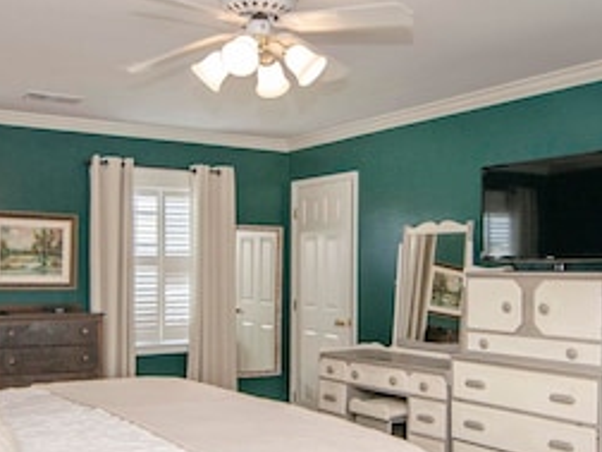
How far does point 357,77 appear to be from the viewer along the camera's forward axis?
463 cm

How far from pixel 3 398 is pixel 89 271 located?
2.53m

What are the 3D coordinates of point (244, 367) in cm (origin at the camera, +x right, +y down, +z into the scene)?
(-49, 121, 668)

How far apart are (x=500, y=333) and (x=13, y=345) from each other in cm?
309

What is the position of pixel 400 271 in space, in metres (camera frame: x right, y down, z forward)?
(0.68, 0.32, 5.55)

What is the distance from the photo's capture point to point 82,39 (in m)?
3.81

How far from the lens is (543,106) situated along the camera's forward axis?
190 inches

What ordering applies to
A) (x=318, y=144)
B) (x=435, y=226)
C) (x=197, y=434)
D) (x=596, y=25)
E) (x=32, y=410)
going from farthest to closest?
(x=318, y=144) → (x=435, y=226) → (x=596, y=25) → (x=32, y=410) → (x=197, y=434)

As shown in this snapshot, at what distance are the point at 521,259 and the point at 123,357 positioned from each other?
119 inches

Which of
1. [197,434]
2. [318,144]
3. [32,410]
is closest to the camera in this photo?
[197,434]

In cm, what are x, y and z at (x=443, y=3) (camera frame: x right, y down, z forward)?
(58, -92, 337)

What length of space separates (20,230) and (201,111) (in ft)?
5.16

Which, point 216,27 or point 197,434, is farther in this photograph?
point 216,27

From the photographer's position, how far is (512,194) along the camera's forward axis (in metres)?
4.60

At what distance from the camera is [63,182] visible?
5.85 metres

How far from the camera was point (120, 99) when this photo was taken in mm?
5175

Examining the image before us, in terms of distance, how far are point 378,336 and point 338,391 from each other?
0.74m

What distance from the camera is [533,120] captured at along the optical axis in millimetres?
4872

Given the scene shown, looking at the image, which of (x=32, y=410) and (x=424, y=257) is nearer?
(x=32, y=410)

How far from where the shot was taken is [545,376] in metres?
4.06

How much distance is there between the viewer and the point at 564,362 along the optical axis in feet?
13.2

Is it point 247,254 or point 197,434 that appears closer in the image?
point 197,434

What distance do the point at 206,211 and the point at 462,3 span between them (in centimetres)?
342
